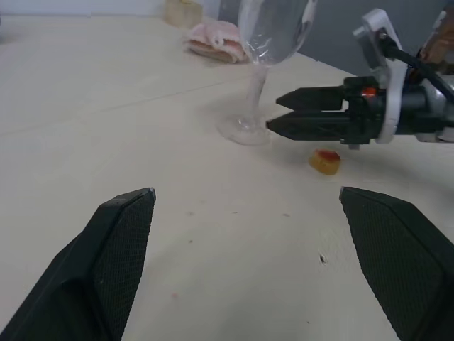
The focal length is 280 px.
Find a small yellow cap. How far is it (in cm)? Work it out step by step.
Pixel: (325, 161)
Edge pixels: (312, 154), (338, 167)
Apparent size = √((338 − 312)² + (167 − 154)²) = 29 px
Physical size ≈ 3.1 cm
Depth = focal length × physical size ÷ apparent size = 280 × 3.1 ÷ 29 = 29.9 cm
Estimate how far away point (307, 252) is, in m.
0.215
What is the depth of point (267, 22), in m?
0.237
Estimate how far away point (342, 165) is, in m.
0.322
